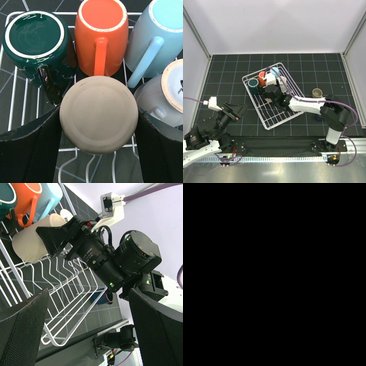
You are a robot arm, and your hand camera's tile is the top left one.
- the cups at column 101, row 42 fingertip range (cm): 7.8
